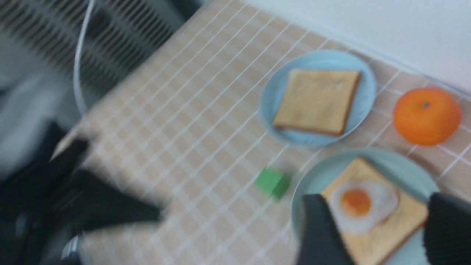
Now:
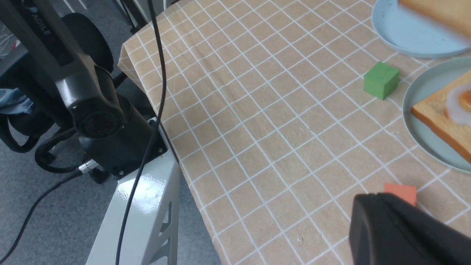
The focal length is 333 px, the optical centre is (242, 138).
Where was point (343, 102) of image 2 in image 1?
[244, 209]
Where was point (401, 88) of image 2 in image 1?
[294, 187]
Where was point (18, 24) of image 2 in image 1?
moved
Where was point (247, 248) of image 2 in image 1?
out of view
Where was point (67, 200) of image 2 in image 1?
out of view
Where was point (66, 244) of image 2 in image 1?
out of view
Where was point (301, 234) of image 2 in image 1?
out of view
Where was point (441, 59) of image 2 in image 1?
[327, 147]
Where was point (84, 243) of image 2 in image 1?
out of view
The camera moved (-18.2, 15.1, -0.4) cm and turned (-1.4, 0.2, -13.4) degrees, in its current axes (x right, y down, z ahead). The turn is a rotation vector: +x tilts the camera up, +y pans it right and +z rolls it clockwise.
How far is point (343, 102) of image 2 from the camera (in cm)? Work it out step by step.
Same point in image 1: (244, 209)
Lens distortion: small
With the camera's turn undone = (244, 209) rotated by (1.4, -0.2, 13.4) degrees = (227, 199)
Parallax in x = 227 - 343 = -116 px
Pixels from centre = 227 - 242 = -15 px
Depth = (focal length * move right - pixels from centre * move ahead) / parallax = (333 * (-18.2) - (-15) * (-0.4)) / (-116) = (-6060.6 - 6) / (-116) = -6066.6 / (-116) = 52.3 cm
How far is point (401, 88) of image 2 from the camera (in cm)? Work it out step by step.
Same point in image 1: (294, 187)
Lens distortion: small
With the camera's turn undone = (294, 187) rotated by (1.4, -0.2, 13.4) degrees = (281, 189)
Parallax in x = 281 - 401 = -120 px
Pixels from centre = 281 - 242 = 39 px
Depth = (focal length * move right - pixels from centre * move ahead) / parallax = (333 * (-18.2) - 39 * (-0.4)) / (-120) = (-6060.6 - (-15.6)) / (-120) = -6045 / (-120) = 50.4 cm
